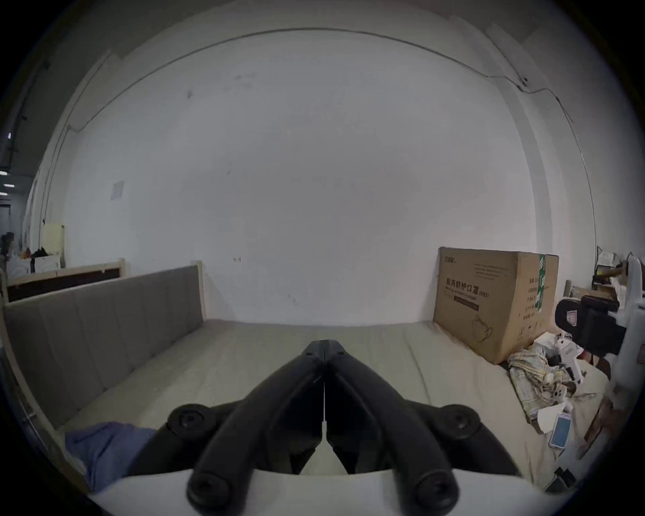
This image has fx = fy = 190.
distance from the surface at (x=450, y=249) to the surface at (x=223, y=328) is roughly 141.3 cm
distance from the surface at (x=411, y=186) to the surface at (x=374, y=187) is roughly 24.1 cm
distance from the surface at (x=399, y=153) to the surface at (x=370, y=171) is roughly 25.2 cm
The distance from the camera to the surface at (x=374, y=187) is 104.5 cm.
The surface at (x=399, y=153) appears at a camera distance of 102.8 cm.
The distance from the camera to the surface at (x=450, y=249) comes out to 97.6 cm.
Along the camera's viewing axis, the surface at (x=223, y=328) is 96.0 cm out.
